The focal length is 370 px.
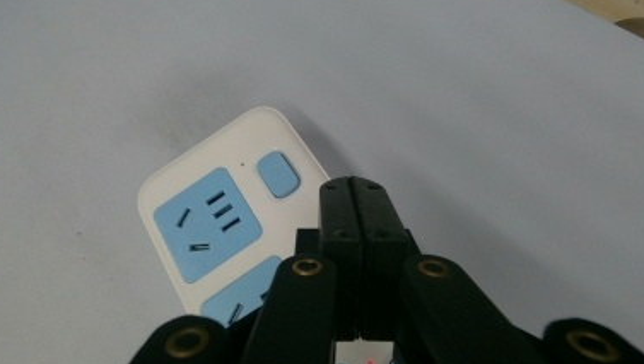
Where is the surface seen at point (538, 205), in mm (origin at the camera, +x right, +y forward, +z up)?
(89, 154, -10)

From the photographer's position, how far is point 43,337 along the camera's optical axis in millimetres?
163

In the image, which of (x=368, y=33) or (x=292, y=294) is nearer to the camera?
(x=292, y=294)

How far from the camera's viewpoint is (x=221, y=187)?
0.14 metres

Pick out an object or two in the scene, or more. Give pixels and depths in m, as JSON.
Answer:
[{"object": "small rounded blue switch button", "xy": [279, 173], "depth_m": 0.141}]

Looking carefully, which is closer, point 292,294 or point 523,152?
point 292,294

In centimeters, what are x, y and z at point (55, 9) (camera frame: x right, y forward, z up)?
(-16.9, 22.7, 10.9)

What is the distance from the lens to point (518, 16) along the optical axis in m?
0.18

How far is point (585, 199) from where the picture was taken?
15.3cm

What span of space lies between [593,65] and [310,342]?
0.612ft

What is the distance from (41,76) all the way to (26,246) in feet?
0.34

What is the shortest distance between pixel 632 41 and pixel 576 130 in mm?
53

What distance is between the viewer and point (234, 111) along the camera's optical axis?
7.29 inches

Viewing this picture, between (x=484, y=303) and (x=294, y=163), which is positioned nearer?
(x=484, y=303)

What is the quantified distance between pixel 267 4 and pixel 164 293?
159mm

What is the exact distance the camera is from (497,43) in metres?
0.18

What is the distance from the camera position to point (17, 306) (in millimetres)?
169

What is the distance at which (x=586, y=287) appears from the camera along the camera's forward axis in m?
0.14
